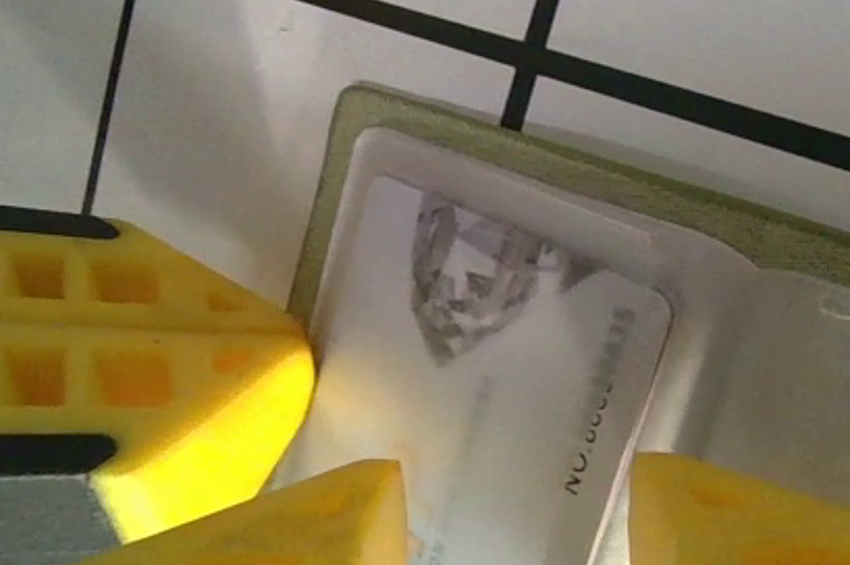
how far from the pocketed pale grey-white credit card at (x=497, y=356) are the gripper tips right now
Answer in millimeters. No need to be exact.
24 millimeters
